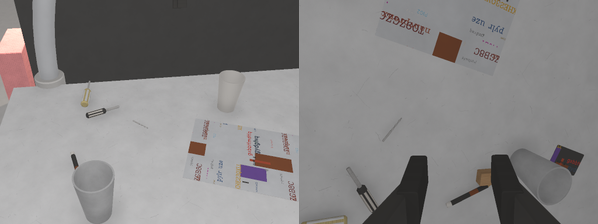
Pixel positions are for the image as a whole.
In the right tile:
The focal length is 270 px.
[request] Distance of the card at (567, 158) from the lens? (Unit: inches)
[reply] It's about 23.7 in away.
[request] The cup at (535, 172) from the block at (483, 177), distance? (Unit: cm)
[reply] My estimate is 9.8 cm.
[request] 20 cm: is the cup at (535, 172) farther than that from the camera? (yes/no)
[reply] Yes.
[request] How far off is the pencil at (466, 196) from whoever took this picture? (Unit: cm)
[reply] Estimated at 52.8 cm.
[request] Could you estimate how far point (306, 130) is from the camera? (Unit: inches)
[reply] It's about 16.2 in away.
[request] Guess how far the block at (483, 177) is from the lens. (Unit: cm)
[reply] It's 51.6 cm away.
